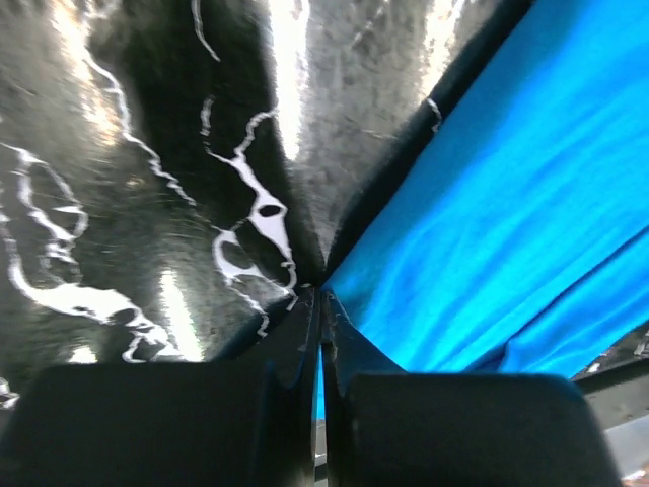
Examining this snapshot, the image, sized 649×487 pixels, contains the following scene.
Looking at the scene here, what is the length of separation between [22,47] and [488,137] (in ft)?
0.376

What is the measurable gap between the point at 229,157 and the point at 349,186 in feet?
0.123

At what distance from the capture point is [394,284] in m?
0.148

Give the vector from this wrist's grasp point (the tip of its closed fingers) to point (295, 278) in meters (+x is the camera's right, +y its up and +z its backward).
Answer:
(-0.009, 0.008, 0.007)

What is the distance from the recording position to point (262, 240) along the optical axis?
0.127 meters

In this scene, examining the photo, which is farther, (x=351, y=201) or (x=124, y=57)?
(x=351, y=201)

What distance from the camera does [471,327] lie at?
0.596 ft

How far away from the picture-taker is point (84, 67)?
0.082 m

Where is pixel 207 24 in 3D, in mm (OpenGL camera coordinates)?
(-25, 48, -84)

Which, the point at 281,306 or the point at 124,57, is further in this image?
the point at 281,306

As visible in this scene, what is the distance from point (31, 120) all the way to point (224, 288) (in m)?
0.072

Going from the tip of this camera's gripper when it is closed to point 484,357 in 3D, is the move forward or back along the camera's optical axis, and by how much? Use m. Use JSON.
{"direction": "forward", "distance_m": 0.059}

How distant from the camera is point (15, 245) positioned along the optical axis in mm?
103

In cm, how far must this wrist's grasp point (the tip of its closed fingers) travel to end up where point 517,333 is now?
11.8

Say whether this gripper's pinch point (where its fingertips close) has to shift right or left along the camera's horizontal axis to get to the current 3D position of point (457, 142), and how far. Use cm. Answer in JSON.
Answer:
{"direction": "right", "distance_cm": 4.1}

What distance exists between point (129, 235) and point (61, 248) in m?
0.018

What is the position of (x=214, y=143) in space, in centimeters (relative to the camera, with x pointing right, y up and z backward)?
(-2.9, 2.7, -10.1)

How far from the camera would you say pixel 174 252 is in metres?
0.120

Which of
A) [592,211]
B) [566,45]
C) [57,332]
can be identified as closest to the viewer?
[566,45]

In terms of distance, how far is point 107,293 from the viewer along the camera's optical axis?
0.401ft

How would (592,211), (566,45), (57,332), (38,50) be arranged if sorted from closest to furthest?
1. (38,50)
2. (566,45)
3. (57,332)
4. (592,211)

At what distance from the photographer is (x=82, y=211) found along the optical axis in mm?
103

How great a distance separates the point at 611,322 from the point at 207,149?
0.232 meters

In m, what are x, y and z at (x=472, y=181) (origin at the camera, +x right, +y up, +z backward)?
(0.046, 0.021, -0.125)

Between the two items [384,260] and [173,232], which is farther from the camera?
[384,260]

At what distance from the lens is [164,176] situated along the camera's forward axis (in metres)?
0.103

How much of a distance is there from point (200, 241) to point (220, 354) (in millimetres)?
59
